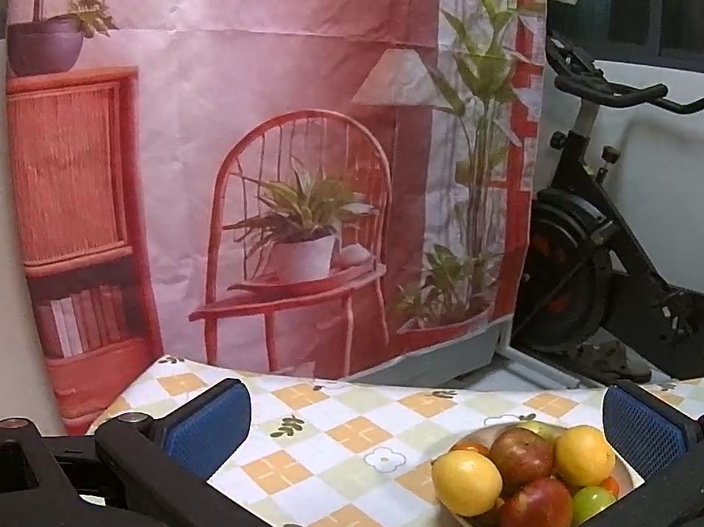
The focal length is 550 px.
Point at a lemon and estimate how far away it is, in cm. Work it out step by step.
Location: (466, 479)
Opposite edges: (435, 491), (499, 472)
Span in the image = √((499 - 435)² + (491 - 472)²) = 67 px
True span ≈ 5.6 cm
Distance = focal length · true span / span in the image = 550 · 5.6 / 67 = 46.0 cm
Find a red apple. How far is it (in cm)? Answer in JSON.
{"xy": [536, 512], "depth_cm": 41.3}
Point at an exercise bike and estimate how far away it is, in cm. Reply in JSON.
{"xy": [572, 293], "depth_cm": 158.2}
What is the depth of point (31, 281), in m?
0.693
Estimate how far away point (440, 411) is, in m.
0.650
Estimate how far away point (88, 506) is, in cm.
6.1
